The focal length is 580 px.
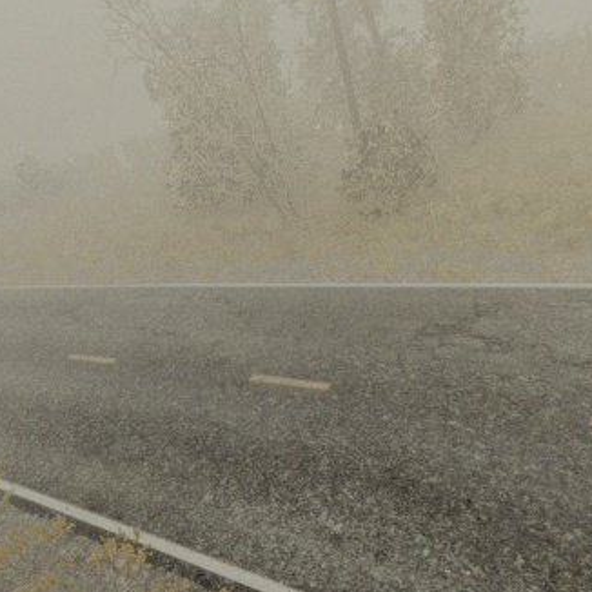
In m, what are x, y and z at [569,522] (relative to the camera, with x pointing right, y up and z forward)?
(3.12, -2.61, 6.61)

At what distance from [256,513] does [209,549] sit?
0.82 meters

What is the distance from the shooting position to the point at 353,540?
728 centimetres

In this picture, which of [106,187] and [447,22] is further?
[106,187]

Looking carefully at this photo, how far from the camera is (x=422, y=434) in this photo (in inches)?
333

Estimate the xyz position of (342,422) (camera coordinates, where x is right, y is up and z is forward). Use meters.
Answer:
(0.73, -2.04, 9.22)

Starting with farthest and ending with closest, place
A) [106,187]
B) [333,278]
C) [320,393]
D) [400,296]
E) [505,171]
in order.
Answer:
[106,187], [505,171], [333,278], [400,296], [320,393]

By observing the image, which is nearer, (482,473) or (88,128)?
(482,473)

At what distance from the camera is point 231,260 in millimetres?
17280

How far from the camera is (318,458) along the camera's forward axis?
342 inches

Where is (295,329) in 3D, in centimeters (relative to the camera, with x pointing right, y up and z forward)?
(-4, -74, 1226)

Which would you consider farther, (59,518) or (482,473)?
(59,518)

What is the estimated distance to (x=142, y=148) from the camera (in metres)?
34.5

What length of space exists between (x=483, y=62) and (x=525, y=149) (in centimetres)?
280

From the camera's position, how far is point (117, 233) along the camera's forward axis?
2424cm

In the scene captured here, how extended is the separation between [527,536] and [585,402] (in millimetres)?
2380

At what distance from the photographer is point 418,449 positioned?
824 cm

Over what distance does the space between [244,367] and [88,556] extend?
4412mm

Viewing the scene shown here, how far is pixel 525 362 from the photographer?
362 inches

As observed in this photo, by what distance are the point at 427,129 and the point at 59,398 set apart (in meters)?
15.3

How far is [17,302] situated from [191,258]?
6436 millimetres

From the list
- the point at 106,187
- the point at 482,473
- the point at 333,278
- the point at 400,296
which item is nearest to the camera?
the point at 482,473

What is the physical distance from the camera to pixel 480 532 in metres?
6.83
